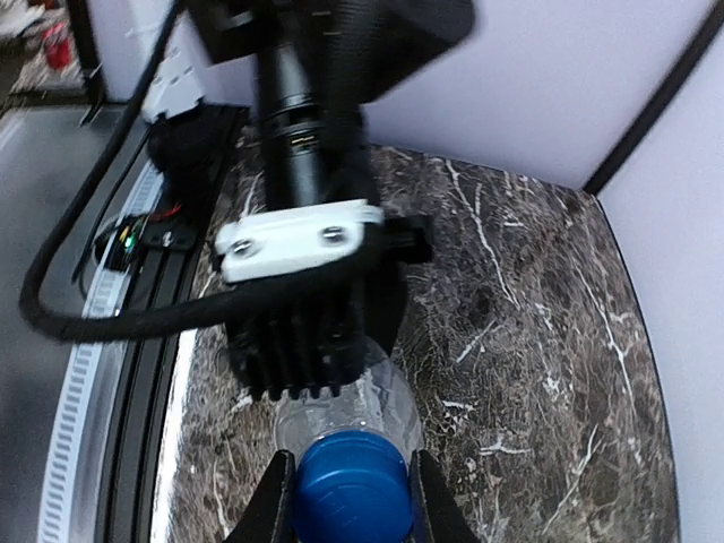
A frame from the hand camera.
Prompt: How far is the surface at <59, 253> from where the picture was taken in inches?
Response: I'd estimate 15.9 inches.

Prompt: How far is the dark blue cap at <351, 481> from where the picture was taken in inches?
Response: I'd estimate 3.1 inches.

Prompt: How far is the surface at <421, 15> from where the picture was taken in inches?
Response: I'd estimate 4.0 inches.

